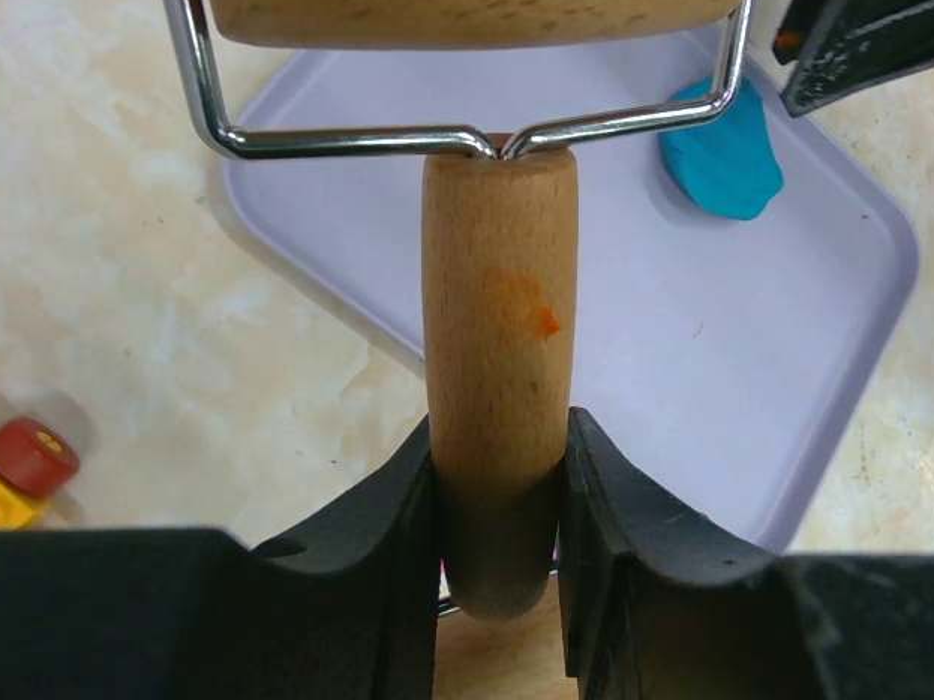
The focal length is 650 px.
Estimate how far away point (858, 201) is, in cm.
35.5
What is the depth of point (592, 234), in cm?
30.1
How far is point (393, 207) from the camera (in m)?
0.273
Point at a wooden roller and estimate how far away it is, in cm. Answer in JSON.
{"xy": [501, 204], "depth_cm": 8.8}
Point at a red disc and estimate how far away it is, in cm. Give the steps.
Location: (29, 456)
Edges: (10, 481), (50, 431)
Size in the image = √((50 - 10)² + (481 - 431)²) = 64 px
True size ≈ 1.9 cm
Depth = focal length · true size / size in the image = 650 · 1.9 / 64 = 19.3 cm
